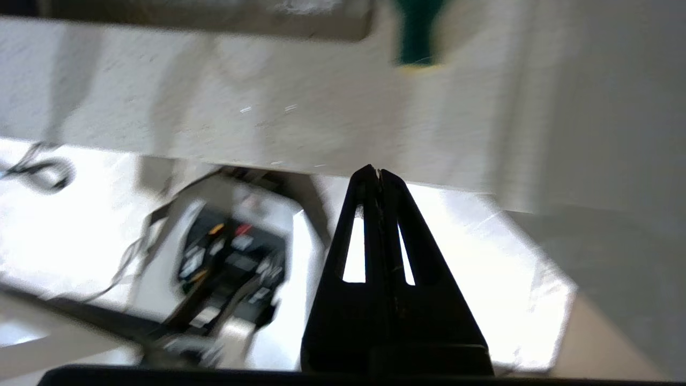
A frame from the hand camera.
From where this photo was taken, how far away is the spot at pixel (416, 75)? 10.5 inches
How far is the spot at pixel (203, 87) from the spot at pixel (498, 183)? 9.7 inches
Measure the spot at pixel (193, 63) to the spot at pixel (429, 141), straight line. 7.9 inches
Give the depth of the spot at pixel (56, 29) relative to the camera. 11.0 inches
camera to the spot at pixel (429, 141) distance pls 10.8 inches
